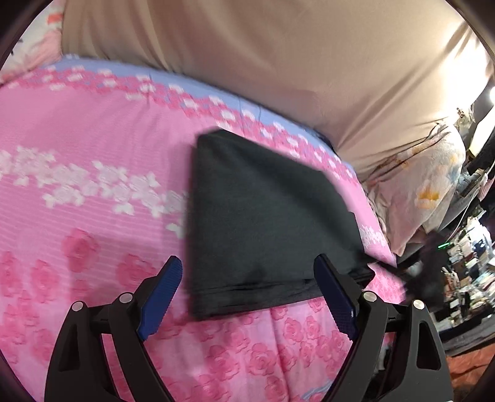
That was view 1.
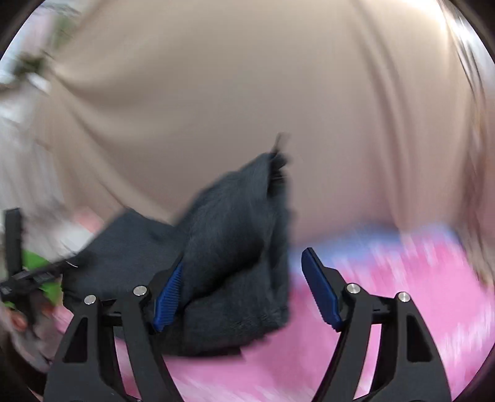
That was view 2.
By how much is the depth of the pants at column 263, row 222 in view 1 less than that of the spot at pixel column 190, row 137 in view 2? 0.158 m.
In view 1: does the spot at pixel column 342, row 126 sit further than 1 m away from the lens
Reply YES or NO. NO.
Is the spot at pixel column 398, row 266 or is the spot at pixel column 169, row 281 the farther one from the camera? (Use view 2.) The spot at pixel column 398, row 266.
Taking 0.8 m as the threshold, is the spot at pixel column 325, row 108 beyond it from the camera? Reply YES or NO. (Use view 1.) NO.
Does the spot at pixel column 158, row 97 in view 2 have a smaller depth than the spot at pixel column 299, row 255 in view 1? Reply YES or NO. NO.
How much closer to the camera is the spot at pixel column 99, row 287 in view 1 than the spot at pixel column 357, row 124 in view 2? 0.200 m.
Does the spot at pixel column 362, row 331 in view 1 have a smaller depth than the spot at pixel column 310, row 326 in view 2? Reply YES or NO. YES.
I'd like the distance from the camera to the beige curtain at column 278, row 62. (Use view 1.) Approx. 0.353 m.
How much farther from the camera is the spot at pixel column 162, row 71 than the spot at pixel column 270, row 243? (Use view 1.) Approx. 0.179 m.
